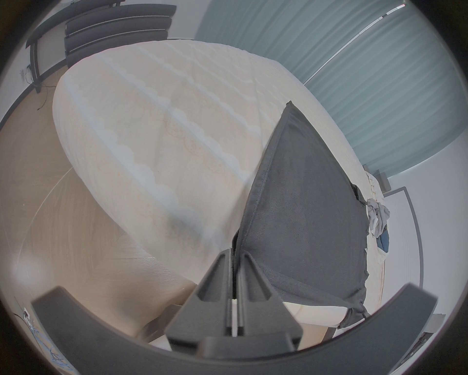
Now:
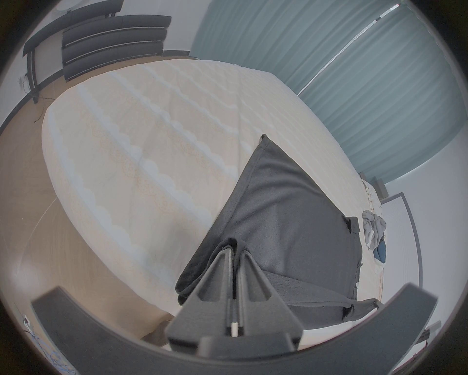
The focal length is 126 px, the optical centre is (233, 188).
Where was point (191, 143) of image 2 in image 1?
[216, 102]
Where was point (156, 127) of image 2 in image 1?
[182, 86]
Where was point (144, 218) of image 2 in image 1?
[172, 157]
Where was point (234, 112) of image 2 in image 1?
[250, 86]
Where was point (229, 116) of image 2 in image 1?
[246, 88]
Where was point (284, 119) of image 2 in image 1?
[293, 100]
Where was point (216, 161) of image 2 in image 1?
[240, 120]
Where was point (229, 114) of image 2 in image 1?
[246, 86]
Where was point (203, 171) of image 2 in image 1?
[229, 126]
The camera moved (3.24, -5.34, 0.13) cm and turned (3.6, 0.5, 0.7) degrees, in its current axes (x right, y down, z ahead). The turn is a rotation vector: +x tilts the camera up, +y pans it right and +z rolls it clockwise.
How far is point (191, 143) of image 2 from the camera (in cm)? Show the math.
Match in image 1: (216, 102)
Lens distortion: too large to triangulate
Depth by eye ~ 17.5 cm
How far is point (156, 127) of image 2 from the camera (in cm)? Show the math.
Match in image 1: (182, 86)
Lens distortion: too large to triangulate
Depth by eye ~ 15.7 cm
